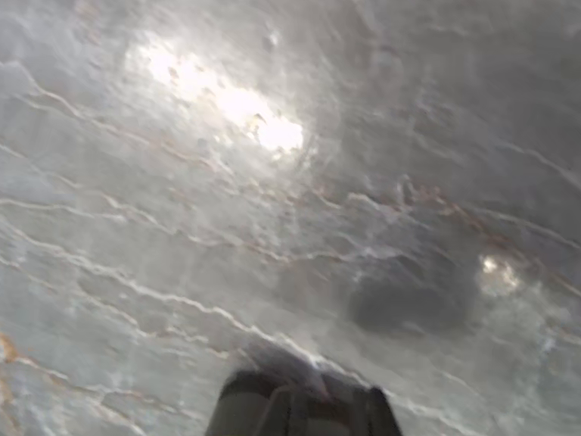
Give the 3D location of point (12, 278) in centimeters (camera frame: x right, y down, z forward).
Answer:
(-6.8, 1.3, 13.4)

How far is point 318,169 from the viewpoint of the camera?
3.97 inches

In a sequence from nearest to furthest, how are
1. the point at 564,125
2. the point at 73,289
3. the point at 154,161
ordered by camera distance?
the point at 564,125
the point at 154,161
the point at 73,289

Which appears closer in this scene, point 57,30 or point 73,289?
point 57,30

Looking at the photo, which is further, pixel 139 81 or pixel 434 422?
pixel 434 422

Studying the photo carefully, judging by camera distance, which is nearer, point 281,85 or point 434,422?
point 281,85

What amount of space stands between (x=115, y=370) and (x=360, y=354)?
0.064m

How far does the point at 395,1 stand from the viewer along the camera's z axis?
0.083 m

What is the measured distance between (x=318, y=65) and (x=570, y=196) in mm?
52

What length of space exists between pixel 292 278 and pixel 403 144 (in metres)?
0.038

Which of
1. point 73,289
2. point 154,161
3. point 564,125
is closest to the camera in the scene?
point 564,125

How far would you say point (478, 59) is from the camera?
84mm

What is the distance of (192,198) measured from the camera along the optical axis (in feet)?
0.365

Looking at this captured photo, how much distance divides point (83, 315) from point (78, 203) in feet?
0.096

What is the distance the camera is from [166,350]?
0.133 metres

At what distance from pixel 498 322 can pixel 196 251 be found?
66 mm

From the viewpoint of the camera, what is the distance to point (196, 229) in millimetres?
114

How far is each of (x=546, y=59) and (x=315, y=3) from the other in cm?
4.1

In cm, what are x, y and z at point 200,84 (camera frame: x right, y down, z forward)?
(-1.8, -2.5, 9.9)

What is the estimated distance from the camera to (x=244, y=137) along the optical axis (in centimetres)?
10.2

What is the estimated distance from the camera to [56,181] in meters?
0.118

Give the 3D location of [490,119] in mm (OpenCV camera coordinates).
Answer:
(36, -17, 88)

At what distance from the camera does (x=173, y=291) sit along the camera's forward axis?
0.406 feet
